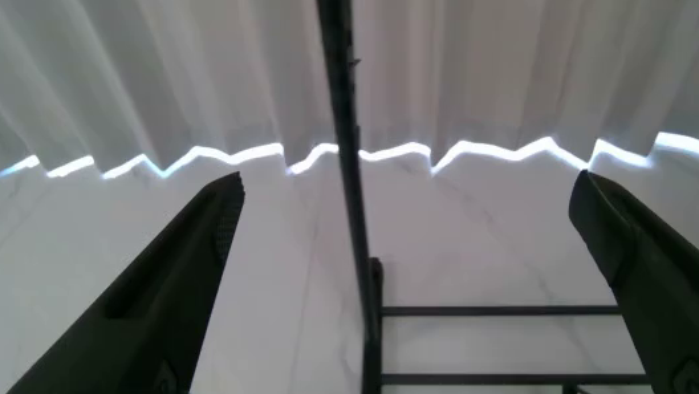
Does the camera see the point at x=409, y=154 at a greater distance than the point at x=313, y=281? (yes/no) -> yes
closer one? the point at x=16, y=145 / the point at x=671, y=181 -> the point at x=671, y=181
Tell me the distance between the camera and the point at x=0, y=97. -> 119.4 centimetres
